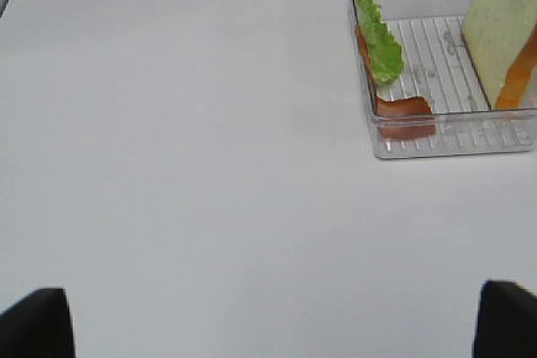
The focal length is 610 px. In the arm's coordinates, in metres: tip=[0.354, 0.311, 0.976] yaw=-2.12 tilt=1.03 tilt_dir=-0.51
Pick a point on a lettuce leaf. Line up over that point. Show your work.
Lettuce leaf: pixel (373, 26)
Going straight down, the gripper lands: below the image
Offset right in the image ≈ 0.075 m
Offset up in the image ≈ 0.337 m
Image right, in the arm's axes = (cos(yaw), sin(yaw)) = (cos(-2.12), sin(-2.12)) = (-0.522, -0.853)
Image up, in the arm's axes = (-sin(yaw), cos(yaw)) = (0.853, -0.522)
Move = offset right · image right + offset up · image up = 0.075 · (-0.522, -0.853) + 0.337 · (0.853, -0.522) = (0.248, -0.240) m
Target = tip + move = (0.354, 0.311) + (0.248, -0.240) = (0.602, 0.071) m
Distance to move = √(0.248² + (-0.240)²) = 0.345 m
Already lined up (within 0.02 m)? 0.345 ≥ 0.02, so no
